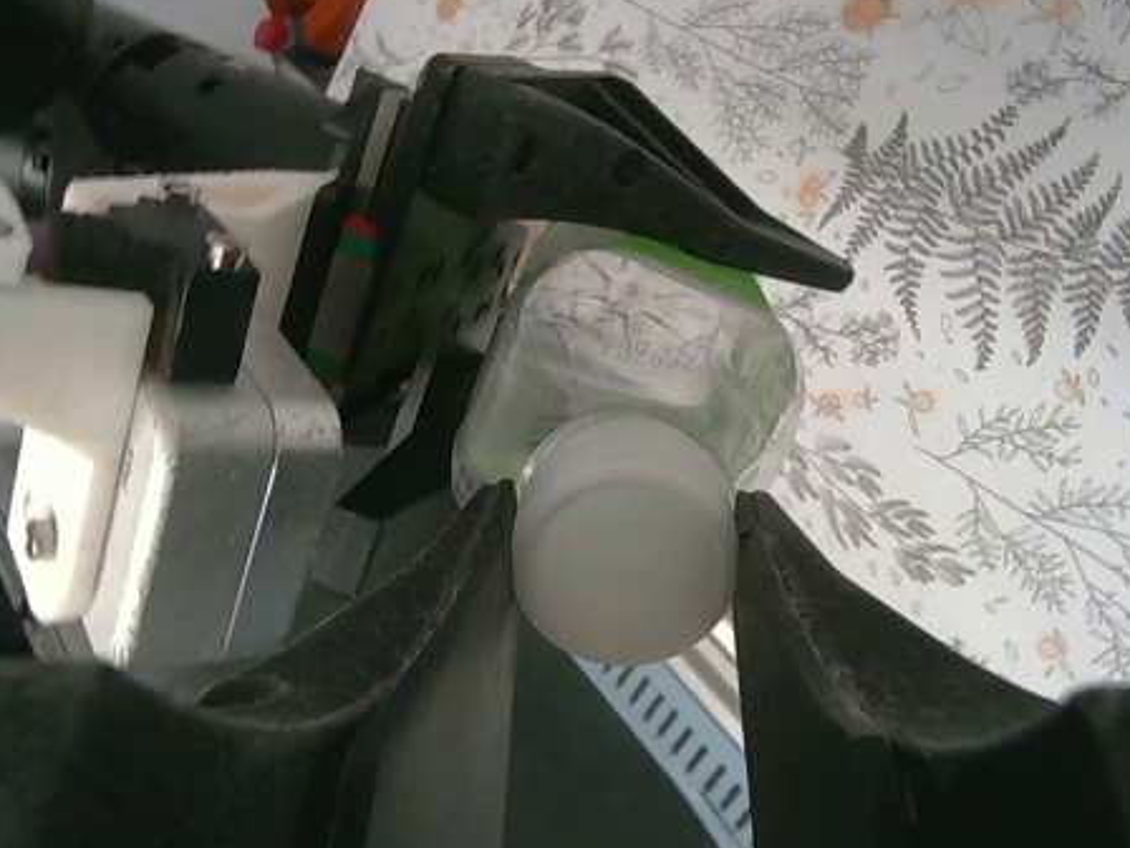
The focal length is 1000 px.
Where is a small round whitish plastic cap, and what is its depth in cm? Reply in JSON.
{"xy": [624, 521], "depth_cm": 13.5}
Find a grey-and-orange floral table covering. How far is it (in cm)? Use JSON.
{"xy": [1083, 54], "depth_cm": 37.9}
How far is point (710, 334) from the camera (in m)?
0.183
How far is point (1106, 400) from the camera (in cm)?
36.9
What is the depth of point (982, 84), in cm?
40.2
